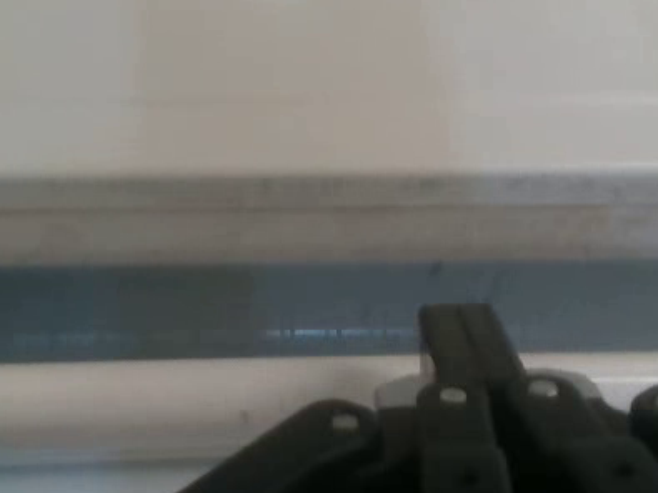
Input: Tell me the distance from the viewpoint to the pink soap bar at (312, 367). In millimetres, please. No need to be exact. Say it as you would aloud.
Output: Not in the image.
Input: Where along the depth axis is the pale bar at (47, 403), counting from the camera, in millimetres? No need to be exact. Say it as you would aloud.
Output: Two hundred twenty millimetres.
